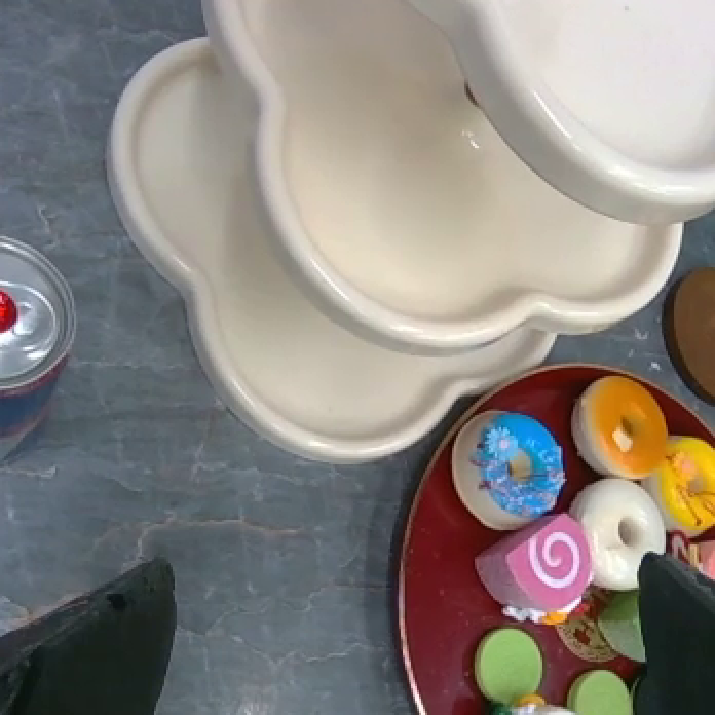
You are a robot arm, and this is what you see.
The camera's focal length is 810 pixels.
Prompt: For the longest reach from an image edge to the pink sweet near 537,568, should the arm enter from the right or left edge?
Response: left

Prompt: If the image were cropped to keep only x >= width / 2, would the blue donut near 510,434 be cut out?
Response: no

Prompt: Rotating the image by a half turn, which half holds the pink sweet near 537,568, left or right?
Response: left

